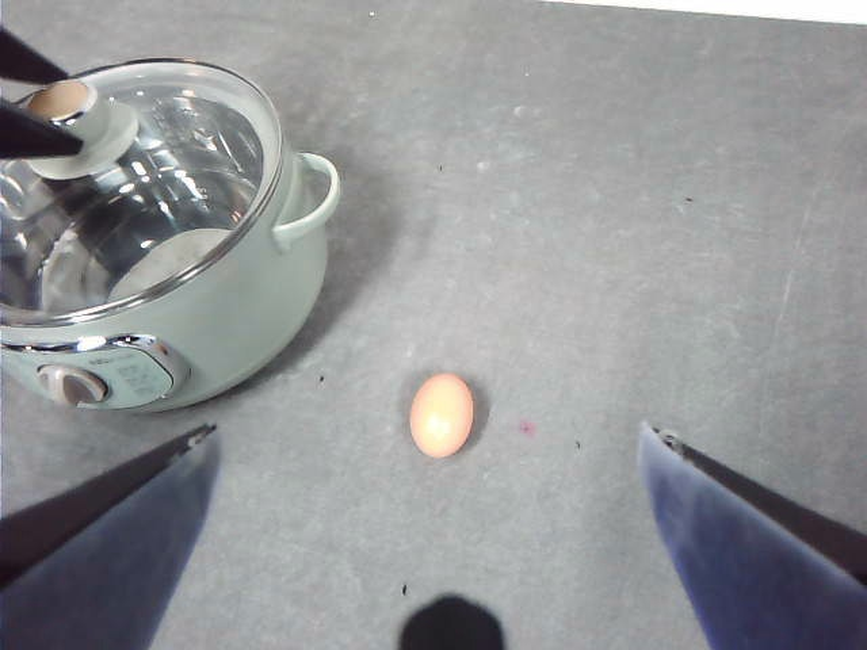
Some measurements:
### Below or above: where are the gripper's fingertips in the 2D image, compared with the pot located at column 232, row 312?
below

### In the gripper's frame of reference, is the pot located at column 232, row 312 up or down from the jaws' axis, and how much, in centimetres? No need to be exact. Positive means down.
6

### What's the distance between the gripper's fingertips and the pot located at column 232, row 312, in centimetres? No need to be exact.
29

